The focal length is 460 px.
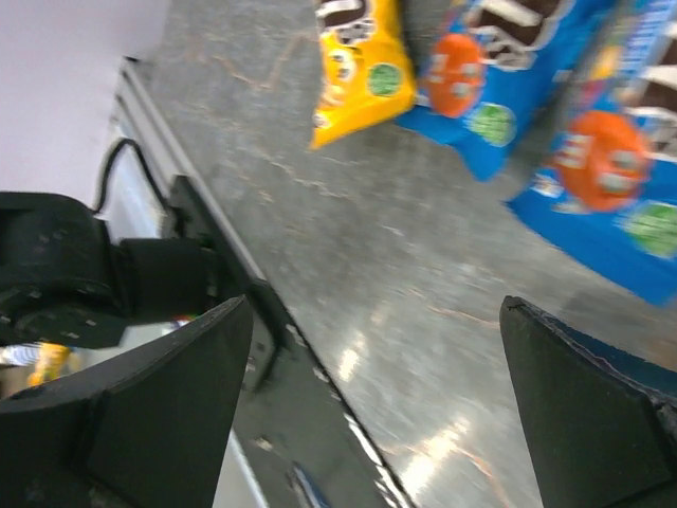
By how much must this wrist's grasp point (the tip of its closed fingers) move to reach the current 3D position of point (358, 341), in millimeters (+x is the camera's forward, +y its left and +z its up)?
(98, 1, -30)

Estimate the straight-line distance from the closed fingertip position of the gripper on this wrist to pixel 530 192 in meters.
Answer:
0.070

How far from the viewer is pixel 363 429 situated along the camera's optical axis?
24.5 cm

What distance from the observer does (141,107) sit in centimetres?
49.6

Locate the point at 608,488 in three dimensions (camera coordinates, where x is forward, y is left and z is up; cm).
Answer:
(7.6, -4.8, -4.2)

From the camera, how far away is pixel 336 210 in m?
0.258

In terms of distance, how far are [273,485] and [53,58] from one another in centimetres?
47.3

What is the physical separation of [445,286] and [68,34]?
1.617 ft

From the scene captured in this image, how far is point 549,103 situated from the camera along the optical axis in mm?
162

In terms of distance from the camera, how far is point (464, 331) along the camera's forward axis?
193mm

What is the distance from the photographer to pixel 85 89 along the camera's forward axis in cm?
53.1

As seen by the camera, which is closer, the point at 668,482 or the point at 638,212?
the point at 668,482

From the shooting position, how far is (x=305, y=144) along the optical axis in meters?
0.278

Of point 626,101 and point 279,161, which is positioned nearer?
point 626,101

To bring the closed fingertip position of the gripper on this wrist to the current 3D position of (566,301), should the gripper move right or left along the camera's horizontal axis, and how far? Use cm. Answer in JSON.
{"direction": "right", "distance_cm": 7.1}

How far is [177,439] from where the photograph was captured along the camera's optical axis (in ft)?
0.324

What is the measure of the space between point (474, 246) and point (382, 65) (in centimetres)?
8.9

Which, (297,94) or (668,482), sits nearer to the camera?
(668,482)

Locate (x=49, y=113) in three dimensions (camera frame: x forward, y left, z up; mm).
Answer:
(528, 315, 153)

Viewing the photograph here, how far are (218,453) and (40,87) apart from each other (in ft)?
1.735

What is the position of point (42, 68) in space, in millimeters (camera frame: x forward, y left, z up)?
(497, 302, 191)

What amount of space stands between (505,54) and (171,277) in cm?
25.4

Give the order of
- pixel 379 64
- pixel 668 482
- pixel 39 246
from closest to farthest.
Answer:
pixel 668 482 < pixel 379 64 < pixel 39 246

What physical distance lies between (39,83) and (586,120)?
554 millimetres

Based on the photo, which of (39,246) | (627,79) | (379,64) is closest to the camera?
(627,79)

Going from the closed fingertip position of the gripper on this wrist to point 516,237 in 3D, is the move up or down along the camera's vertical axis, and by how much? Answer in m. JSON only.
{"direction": "up", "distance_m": 0.024}

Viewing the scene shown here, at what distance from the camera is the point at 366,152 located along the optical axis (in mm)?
238
